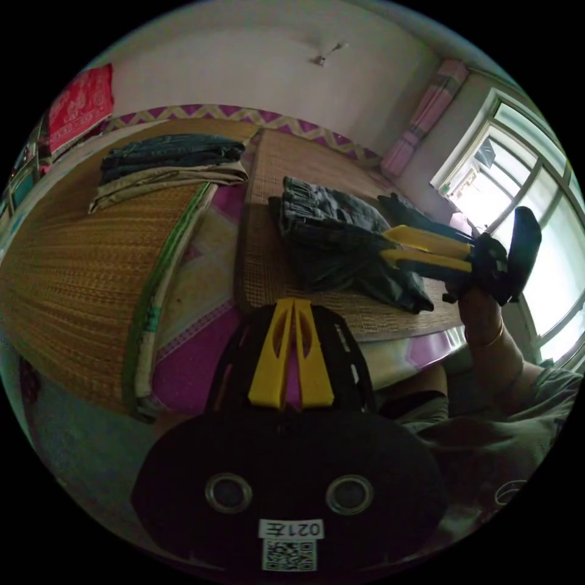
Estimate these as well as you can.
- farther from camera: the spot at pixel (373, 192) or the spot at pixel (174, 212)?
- the spot at pixel (373, 192)
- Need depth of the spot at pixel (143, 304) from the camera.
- approximately 161 mm
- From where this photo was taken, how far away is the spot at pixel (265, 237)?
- approximately 300 mm
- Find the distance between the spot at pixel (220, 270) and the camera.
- approximately 247 mm
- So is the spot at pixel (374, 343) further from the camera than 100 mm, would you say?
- yes
